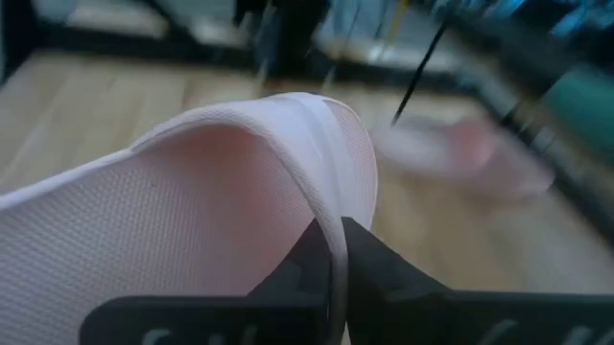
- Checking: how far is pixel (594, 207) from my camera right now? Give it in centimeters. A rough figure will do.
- 42 centimeters
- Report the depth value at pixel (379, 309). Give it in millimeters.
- 62 millimeters
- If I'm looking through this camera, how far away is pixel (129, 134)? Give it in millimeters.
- 343 millimeters
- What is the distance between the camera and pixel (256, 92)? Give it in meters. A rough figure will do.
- 0.45 meters
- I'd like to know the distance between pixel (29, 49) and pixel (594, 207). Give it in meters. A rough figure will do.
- 0.79 meters
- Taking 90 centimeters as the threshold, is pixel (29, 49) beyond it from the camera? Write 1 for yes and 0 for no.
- 0
